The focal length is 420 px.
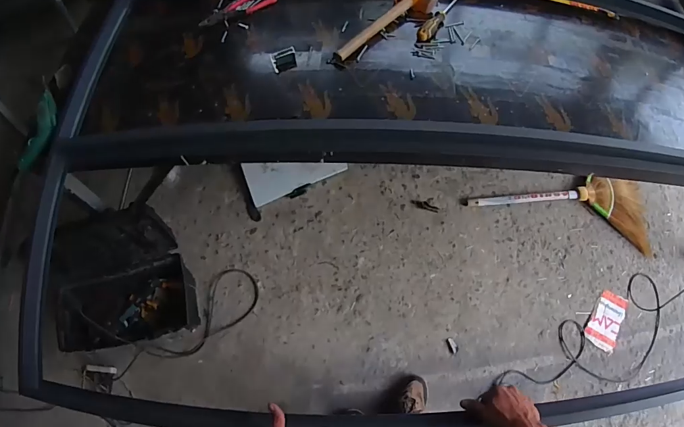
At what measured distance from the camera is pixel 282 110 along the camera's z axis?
0.80 meters

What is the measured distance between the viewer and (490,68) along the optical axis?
0.82m

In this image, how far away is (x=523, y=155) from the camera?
793mm

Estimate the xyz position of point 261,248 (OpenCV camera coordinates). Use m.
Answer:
(-0.297, 0.124, 1.501)

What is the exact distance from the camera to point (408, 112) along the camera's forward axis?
0.80 meters

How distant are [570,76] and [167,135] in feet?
2.97

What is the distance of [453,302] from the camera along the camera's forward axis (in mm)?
1382

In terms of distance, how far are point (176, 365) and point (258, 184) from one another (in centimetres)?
73.3

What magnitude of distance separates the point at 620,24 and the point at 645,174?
0.47 metres

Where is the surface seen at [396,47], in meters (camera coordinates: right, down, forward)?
(0.105, -0.366, 0.859)

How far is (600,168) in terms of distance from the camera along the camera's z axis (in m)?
0.81

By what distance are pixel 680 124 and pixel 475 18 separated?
0.59 m

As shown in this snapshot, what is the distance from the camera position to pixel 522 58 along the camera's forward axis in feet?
2.75

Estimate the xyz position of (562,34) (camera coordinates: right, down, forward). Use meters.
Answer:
(0.531, -0.471, 0.873)

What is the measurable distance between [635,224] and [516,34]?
42.31 inches

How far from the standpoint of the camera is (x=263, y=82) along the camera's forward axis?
833 mm

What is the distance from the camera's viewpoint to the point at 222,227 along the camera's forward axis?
1.54 metres
